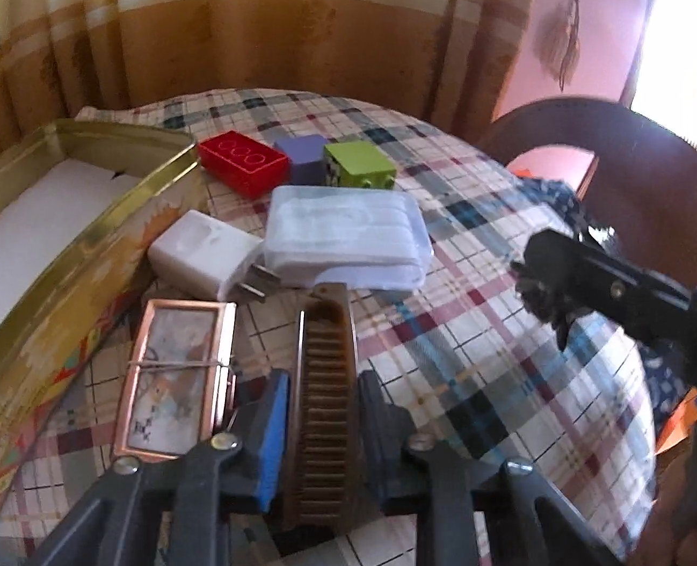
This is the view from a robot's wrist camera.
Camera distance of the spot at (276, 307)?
0.147 m
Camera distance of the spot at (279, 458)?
0.079 m
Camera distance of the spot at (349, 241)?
0.148 m
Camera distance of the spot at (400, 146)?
0.251 m
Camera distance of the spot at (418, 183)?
0.222 m
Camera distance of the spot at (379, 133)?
0.262 m
